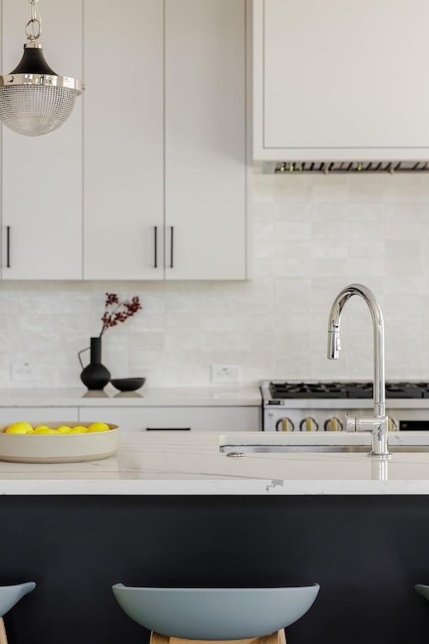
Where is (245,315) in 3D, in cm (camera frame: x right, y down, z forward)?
(15, -3, 391)

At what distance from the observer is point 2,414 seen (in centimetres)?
338

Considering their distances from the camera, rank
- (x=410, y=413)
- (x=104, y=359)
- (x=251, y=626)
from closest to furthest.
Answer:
(x=251, y=626) → (x=410, y=413) → (x=104, y=359)

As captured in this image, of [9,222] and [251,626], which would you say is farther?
[9,222]

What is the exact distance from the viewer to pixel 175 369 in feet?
12.8

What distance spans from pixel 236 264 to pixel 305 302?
51cm

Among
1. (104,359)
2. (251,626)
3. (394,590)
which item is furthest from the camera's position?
(104,359)

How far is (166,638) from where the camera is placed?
1.58 meters

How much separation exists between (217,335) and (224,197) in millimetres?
698

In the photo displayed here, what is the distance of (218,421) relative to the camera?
339 cm

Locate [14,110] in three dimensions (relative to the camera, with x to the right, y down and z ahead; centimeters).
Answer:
(-50, -53, 202)

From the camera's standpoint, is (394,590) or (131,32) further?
(131,32)

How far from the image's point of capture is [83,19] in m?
3.54

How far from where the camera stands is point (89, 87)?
355 cm

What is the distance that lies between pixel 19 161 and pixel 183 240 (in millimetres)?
796

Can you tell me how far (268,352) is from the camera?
3909 millimetres

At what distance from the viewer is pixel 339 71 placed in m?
3.42

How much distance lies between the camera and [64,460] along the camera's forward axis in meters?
1.90

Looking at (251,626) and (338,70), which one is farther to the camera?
(338,70)

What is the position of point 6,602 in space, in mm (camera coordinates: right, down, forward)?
(-403, 544, 1602)

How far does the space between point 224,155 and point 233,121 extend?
6.2 inches

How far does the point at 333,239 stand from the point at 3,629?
8.55 feet

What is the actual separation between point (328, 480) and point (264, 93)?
2.14 meters
